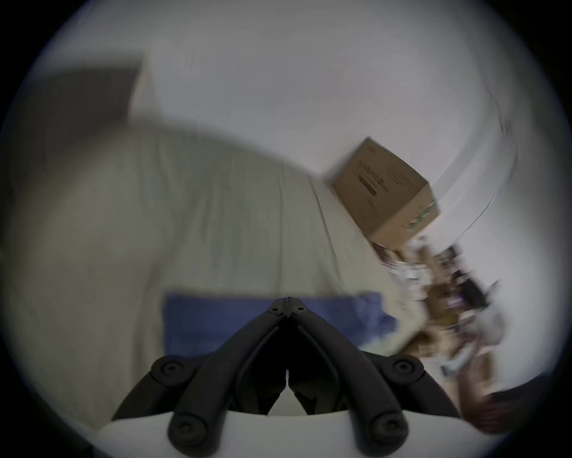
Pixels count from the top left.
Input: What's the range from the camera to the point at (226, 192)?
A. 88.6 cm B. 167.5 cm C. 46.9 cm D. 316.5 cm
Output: C.
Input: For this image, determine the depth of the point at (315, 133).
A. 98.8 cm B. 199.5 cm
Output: A.
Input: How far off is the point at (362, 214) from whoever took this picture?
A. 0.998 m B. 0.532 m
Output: A.
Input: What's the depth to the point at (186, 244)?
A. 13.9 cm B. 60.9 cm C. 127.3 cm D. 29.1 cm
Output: D.
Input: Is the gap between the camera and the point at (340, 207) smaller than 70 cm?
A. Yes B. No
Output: B.
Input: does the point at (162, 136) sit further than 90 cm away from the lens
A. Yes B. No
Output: B.
